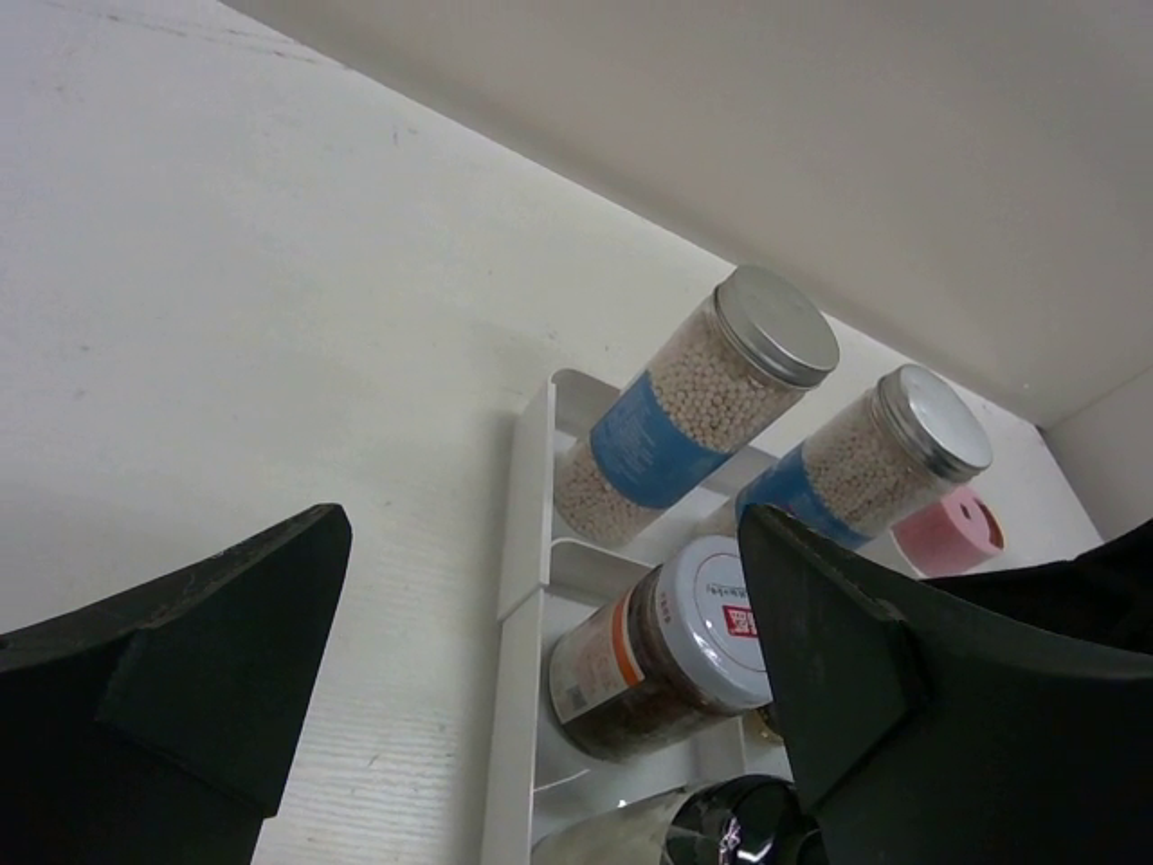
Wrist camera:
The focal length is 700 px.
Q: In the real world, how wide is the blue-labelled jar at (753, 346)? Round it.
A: about 0.05m
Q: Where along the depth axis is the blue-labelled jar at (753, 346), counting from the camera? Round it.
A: about 0.27m
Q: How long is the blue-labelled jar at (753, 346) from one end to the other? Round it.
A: about 0.16m
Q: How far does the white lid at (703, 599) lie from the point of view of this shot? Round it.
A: about 0.24m
